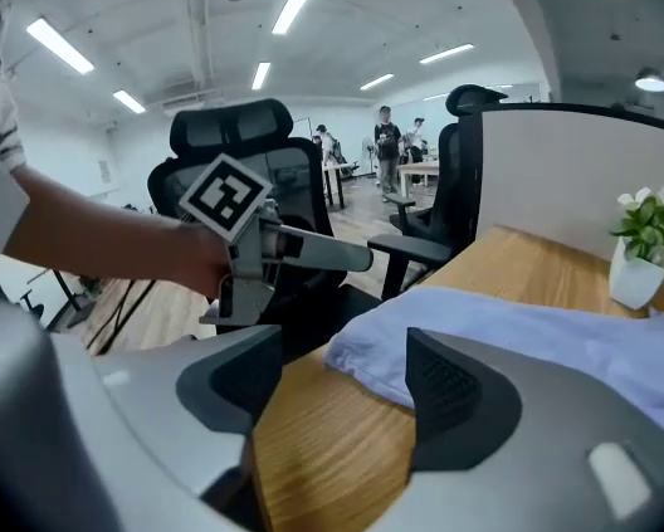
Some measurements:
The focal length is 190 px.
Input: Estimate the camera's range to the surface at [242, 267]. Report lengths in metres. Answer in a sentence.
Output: The camera is 0.155 m from the surface at [242, 267].
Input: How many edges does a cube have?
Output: A cube has twelve edges.
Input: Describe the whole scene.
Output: A gripper with dark-tipped jaws reaches over a wooden desk where a pale lavender cloth lies near a potted plant. On the left, an arm holds a device with a black-and-white square marker, in front of black office chairs. Several people stand near tables at the back of a bright room with ceiling lights.
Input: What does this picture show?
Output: It shows a gripper's view of an office with a cloth on a wooden desk, black mesh chairs and people in the background.
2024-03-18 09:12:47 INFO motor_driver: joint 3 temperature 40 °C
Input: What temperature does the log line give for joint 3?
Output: 40 °C
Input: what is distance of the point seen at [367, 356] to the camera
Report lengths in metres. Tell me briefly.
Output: 0.159 m or so.
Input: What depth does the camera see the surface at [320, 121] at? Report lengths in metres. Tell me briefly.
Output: 4.457 m.
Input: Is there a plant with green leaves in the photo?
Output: Yes, on the right.
